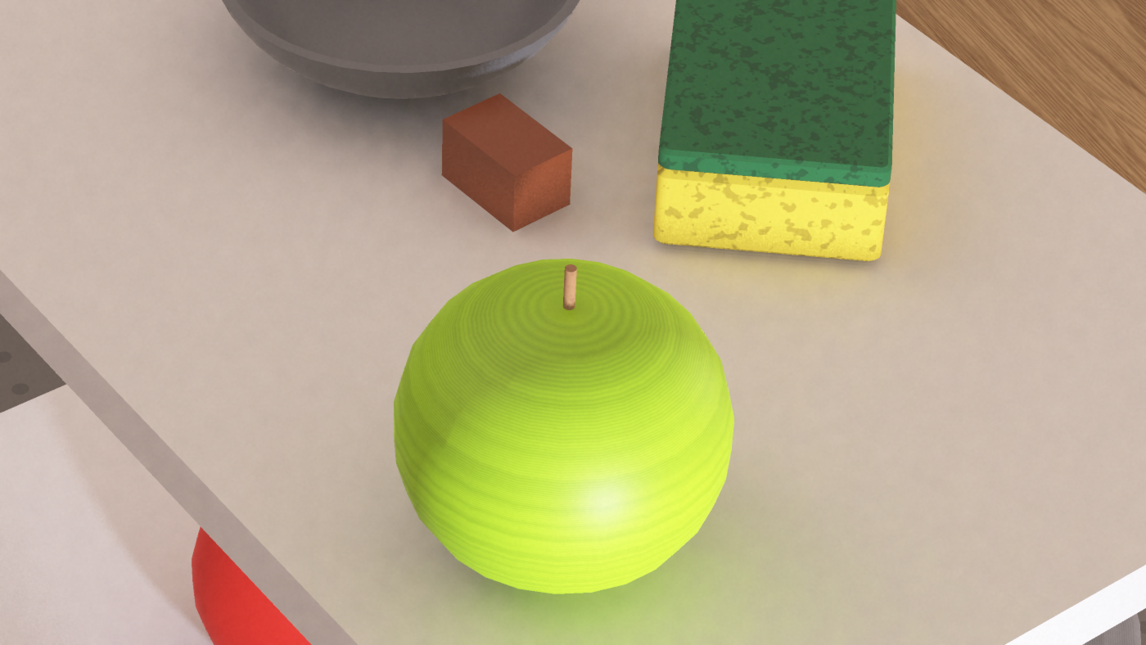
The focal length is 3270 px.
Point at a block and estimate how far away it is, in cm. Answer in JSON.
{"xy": [507, 162], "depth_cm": 79.0}
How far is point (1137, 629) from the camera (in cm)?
160.2
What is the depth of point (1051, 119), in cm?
318.2
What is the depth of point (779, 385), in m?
0.76
